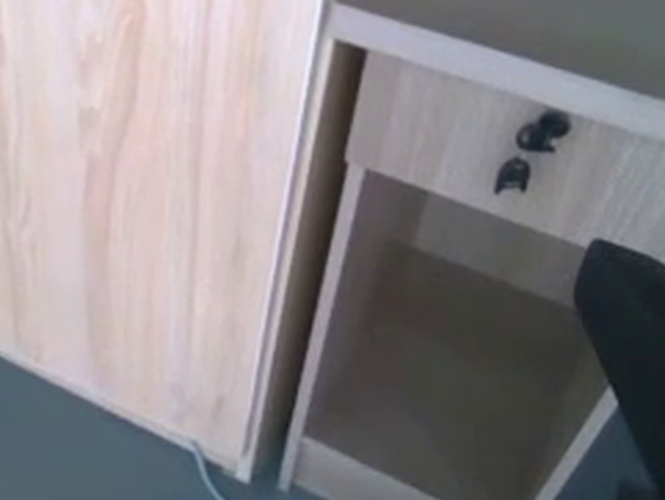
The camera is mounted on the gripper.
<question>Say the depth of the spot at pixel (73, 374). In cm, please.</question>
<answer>110.5 centimeters.</answer>
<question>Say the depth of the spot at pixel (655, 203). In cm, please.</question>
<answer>72.9 centimeters.</answer>
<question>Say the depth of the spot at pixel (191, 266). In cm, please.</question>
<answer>91.4 centimeters.</answer>
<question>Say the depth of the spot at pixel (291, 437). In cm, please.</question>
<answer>107.9 centimeters.</answer>
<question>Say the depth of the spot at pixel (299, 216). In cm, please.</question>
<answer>83.9 centimeters.</answer>
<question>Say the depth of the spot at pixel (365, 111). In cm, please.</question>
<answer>75.9 centimeters.</answer>
